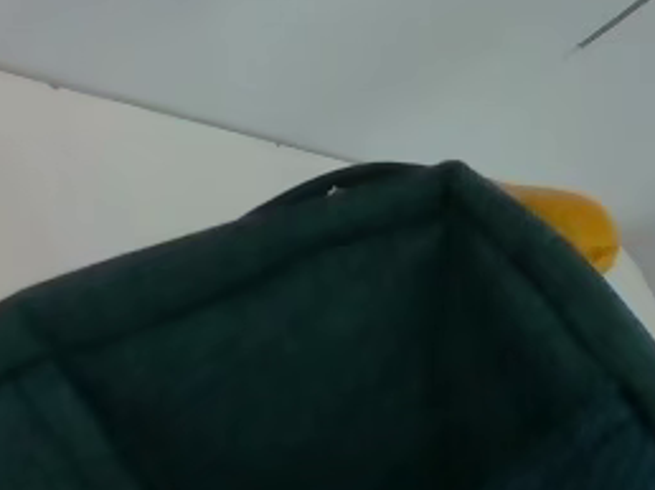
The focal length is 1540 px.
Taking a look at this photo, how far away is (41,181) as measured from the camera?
1.586 feet

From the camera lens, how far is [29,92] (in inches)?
19.81

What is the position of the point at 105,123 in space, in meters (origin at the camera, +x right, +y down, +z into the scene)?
(-0.075, -0.042, 0.529)

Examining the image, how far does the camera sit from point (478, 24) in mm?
597

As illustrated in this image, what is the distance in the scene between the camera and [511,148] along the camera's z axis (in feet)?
2.374

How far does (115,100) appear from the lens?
0.540 meters

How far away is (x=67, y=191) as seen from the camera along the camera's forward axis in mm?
491

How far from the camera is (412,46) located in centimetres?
59.2

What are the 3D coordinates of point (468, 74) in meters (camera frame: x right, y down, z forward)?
(0.058, -0.070, 0.633)

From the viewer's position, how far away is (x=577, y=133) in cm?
74.0

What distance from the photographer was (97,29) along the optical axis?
497mm

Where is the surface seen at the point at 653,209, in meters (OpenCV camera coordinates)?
(0.190, -0.021, 0.895)
